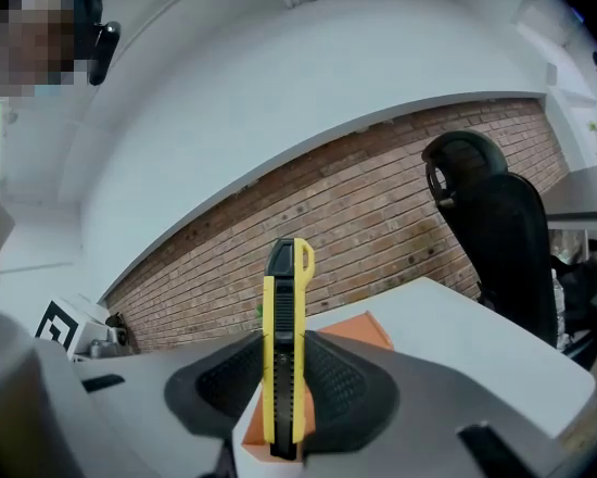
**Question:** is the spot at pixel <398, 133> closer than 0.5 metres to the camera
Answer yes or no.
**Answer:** No

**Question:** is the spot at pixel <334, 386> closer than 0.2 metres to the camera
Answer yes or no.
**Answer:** Yes

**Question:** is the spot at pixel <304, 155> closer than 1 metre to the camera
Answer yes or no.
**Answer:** Yes

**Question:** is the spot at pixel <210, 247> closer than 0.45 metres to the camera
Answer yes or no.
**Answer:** No

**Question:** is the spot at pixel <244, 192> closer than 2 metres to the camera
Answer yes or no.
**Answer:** Yes

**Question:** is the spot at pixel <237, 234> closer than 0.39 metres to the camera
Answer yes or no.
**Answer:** No

